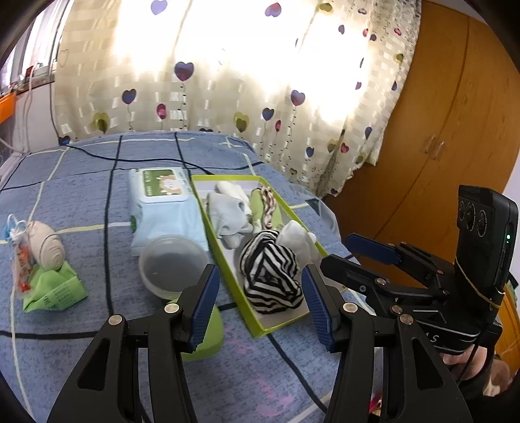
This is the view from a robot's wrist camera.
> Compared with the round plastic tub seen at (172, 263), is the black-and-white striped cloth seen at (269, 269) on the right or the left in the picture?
right
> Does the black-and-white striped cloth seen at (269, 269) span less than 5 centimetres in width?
no
